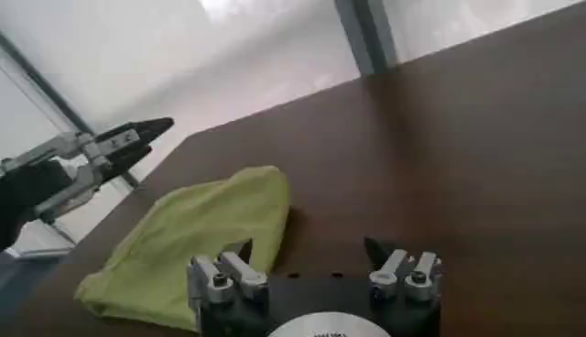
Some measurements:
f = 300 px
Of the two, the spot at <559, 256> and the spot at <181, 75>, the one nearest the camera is the spot at <559, 256>.
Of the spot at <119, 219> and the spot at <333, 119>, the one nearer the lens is the spot at <333, 119>.
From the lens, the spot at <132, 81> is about 96 cm away.
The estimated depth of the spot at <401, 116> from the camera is 42 cm.
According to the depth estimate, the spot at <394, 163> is 35 cm from the camera.
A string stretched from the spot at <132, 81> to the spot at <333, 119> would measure 77 cm.
